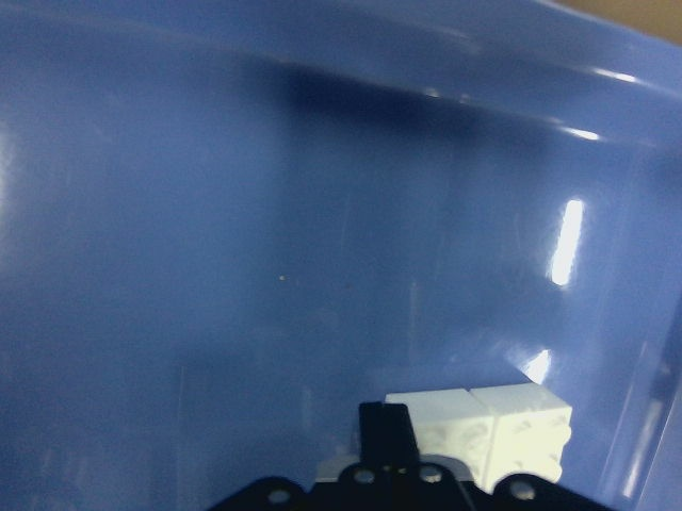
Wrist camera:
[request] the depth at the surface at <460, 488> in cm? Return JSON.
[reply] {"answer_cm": 10.9}
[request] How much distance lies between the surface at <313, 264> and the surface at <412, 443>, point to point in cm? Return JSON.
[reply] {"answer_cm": 5.8}
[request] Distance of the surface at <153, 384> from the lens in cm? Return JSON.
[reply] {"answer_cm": 14.3}
